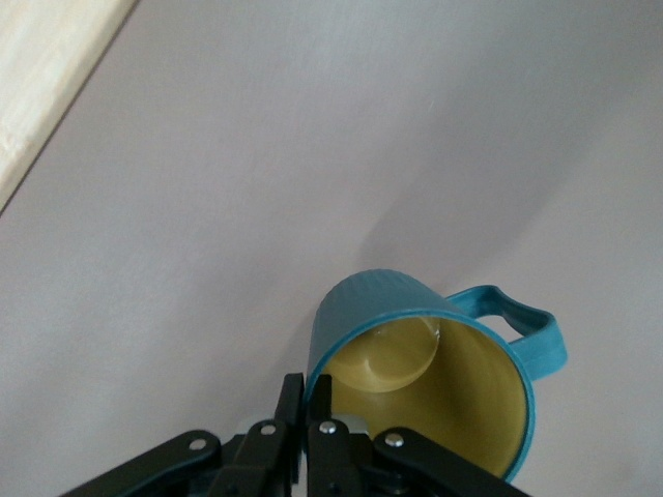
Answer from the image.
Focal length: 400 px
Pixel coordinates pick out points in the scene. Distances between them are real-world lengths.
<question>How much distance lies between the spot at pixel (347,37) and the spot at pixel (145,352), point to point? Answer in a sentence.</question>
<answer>That's roughly 10.5 inches.</answer>
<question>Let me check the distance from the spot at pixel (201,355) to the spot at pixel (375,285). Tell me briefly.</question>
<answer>Around 7.1 inches.</answer>
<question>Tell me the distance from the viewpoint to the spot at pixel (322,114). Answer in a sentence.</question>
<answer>I'd estimate 10.6 inches.</answer>
